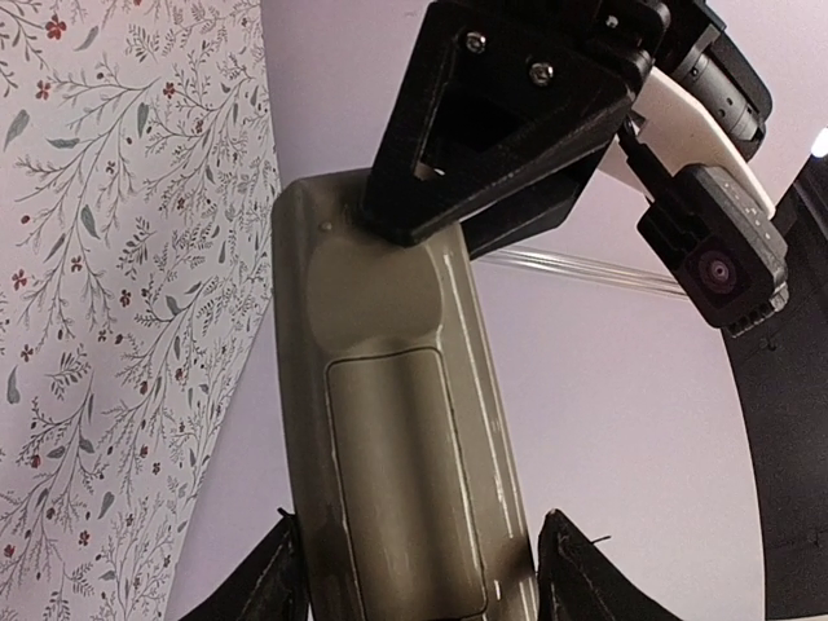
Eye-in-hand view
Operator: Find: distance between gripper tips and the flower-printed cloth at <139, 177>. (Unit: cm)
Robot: That's about 39.8 centimeters.
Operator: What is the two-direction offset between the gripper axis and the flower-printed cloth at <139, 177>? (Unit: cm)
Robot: It's 25.7 centimeters left and 5.0 centimeters up in the gripper's frame.
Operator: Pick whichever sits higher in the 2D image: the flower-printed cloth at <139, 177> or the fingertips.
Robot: The flower-printed cloth at <139, 177> is higher in the 2D image.
